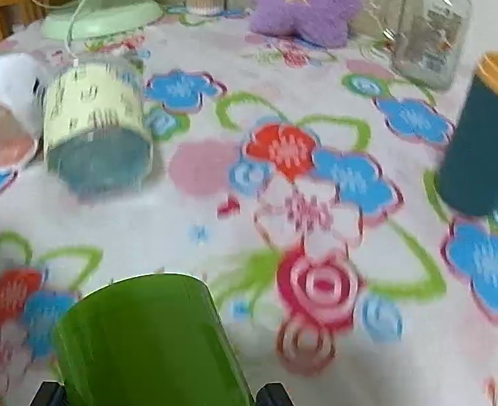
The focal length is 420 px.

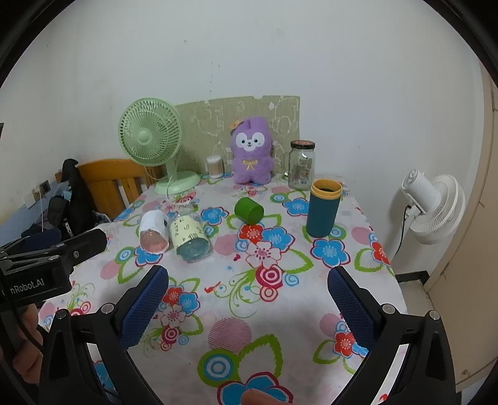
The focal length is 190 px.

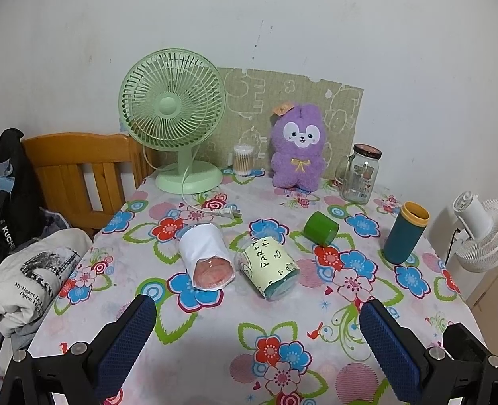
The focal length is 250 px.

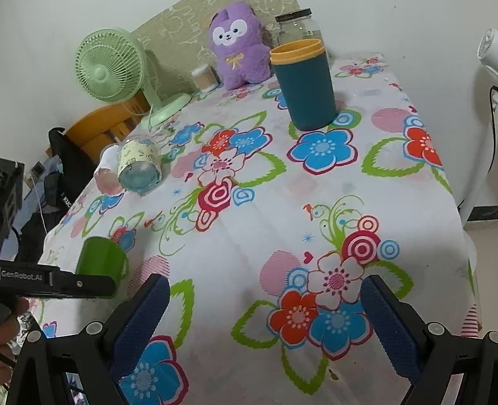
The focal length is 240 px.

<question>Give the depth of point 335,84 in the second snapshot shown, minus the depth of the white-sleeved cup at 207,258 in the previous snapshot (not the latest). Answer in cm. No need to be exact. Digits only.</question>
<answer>19</answer>
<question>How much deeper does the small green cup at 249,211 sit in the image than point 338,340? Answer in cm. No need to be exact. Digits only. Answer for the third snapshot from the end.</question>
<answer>21</answer>
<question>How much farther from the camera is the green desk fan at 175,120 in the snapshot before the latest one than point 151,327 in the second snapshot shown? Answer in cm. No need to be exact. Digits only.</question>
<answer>21</answer>
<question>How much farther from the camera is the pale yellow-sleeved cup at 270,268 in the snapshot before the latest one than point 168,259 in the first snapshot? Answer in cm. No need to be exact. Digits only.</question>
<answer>8</answer>
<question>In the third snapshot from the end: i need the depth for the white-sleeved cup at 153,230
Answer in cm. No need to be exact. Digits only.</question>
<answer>34</answer>
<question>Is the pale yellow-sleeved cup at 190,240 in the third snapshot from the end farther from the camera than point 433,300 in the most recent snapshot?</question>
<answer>yes</answer>
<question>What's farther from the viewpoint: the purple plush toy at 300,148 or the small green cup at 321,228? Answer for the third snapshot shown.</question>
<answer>purple plush toy</answer>
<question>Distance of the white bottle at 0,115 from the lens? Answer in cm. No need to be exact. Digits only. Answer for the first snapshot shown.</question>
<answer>24</answer>
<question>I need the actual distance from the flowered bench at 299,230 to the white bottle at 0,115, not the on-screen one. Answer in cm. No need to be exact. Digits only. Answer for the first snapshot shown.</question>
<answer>21</answer>
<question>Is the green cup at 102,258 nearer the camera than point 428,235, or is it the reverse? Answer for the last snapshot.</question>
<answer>point 428,235</answer>
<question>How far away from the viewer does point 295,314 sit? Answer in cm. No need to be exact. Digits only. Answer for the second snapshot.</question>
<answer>24</answer>
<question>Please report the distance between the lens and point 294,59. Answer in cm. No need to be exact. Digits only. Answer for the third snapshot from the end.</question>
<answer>47</answer>
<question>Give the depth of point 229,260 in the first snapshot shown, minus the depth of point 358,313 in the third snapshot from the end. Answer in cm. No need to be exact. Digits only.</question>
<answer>15</answer>
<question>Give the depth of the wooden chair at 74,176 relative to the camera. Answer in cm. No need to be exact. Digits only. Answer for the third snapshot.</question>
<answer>70</answer>
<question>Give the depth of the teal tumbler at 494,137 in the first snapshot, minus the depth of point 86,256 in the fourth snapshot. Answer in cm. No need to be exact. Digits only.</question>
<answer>3</answer>
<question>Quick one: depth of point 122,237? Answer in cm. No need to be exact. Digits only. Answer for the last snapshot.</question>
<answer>30</answer>
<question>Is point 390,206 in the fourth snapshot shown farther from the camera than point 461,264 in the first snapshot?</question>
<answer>no</answer>
